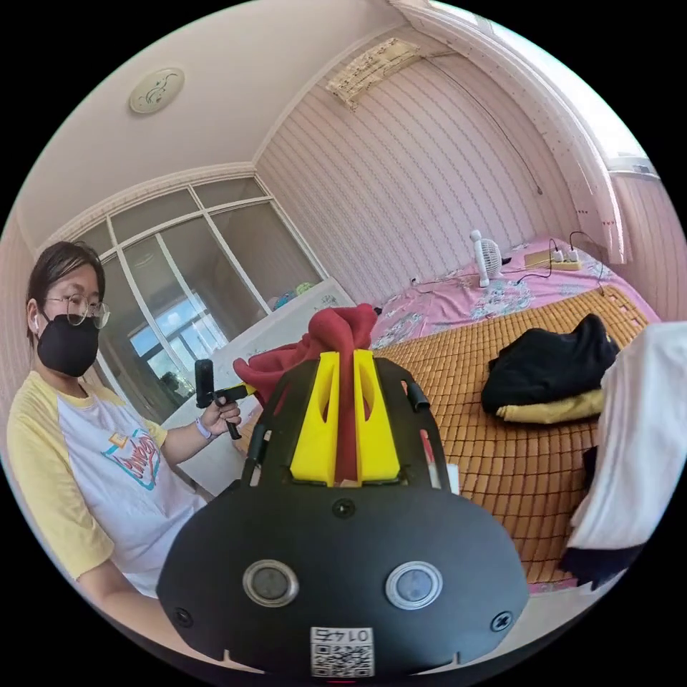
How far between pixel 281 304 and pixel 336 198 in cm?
121.7

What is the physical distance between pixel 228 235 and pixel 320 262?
108.2 cm

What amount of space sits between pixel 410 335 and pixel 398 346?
0.315 ft

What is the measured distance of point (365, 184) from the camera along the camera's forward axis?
4.792 feet

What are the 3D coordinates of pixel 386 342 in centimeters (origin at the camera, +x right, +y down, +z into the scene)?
(23.1, -4.8, 110.7)

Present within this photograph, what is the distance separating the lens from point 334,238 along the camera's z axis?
6.465 ft

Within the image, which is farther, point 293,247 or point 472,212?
point 293,247

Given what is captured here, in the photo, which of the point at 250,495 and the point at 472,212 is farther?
the point at 472,212

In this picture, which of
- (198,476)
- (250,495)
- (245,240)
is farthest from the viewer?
(245,240)

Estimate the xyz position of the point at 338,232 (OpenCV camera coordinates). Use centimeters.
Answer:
(-6.4, -124.8, 189.7)

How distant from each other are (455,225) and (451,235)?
0.286 ft

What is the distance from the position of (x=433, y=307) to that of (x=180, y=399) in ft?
6.375

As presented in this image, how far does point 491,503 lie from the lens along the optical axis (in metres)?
0.233

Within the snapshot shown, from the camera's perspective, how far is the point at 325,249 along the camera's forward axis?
6.908ft

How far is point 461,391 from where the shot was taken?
0.505m

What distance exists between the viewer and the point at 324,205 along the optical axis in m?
1.782

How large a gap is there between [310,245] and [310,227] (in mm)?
226

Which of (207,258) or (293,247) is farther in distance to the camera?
(293,247)

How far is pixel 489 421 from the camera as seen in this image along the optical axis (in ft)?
1.221

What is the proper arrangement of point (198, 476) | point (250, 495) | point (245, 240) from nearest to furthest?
point (250, 495), point (198, 476), point (245, 240)

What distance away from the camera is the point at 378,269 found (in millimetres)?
1932

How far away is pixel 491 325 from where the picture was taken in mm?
638

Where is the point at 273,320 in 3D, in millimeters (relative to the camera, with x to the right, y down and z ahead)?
(-633, -264, 1685)
